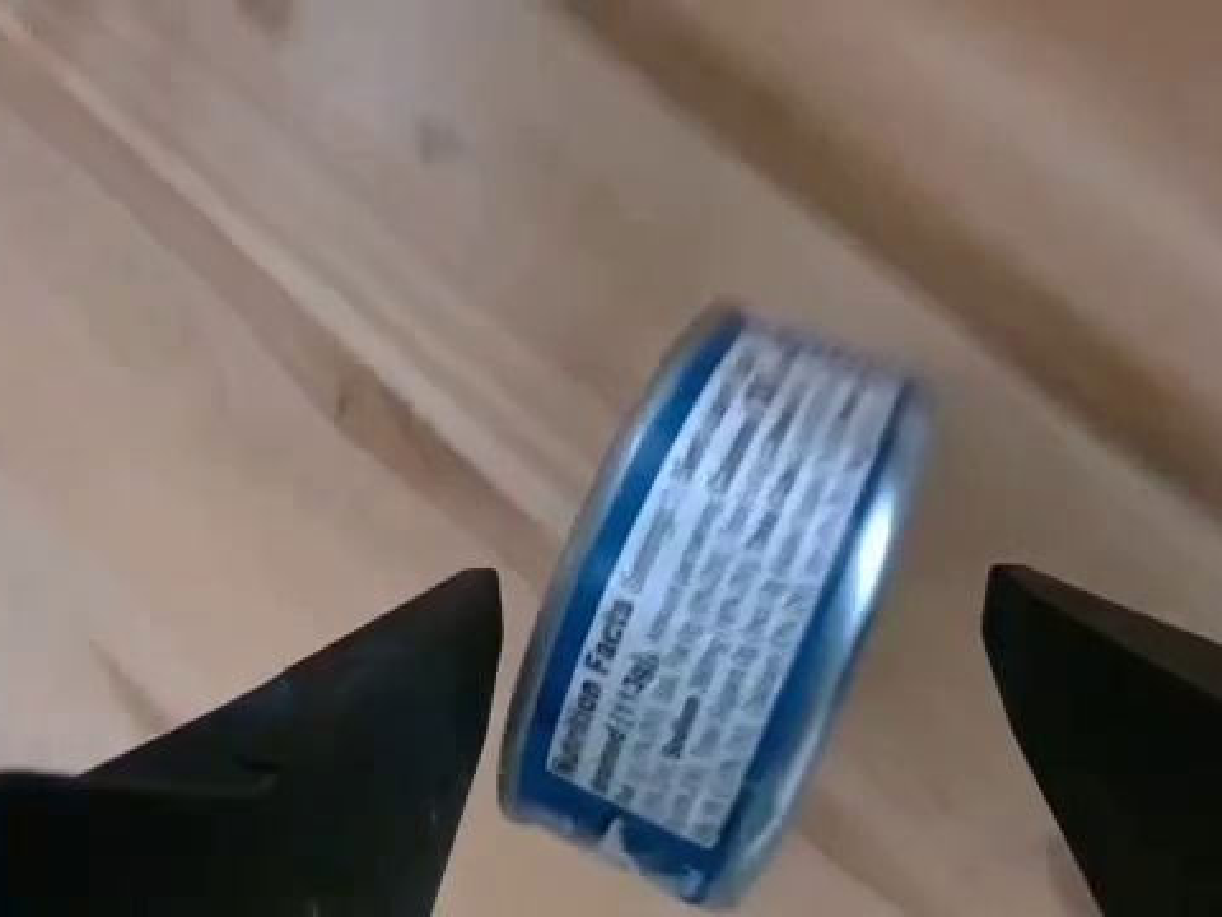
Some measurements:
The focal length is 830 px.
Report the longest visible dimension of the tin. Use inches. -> 2.8
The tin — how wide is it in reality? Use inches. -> 1.4
